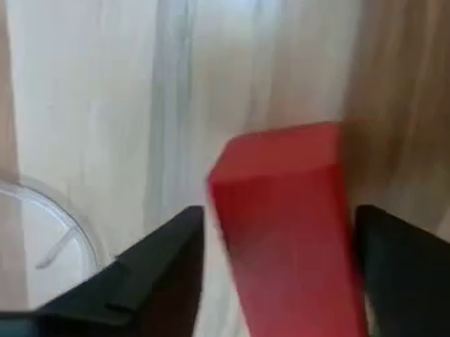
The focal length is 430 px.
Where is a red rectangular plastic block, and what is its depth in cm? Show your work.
Pixel: (277, 183)
Endpoints: (231, 265), (353, 247)
Span in the image = sqrt((353 - 231)^2 + (265 - 247)^2) = 123 px
Real span ≈ 2.7 cm
Distance = focal length * real span / span in the image = 430 * 2.7 / 123 = 9.4 cm
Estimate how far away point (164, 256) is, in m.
0.077
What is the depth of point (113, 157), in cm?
12.7
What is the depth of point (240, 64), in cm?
11.0
